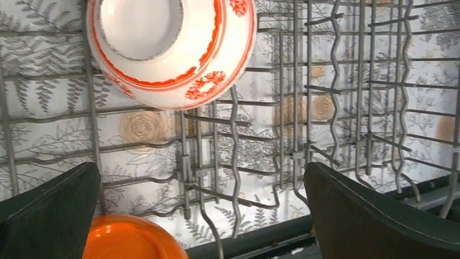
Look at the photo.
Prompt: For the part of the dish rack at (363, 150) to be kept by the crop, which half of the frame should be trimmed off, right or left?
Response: left

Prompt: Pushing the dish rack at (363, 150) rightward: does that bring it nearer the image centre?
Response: no

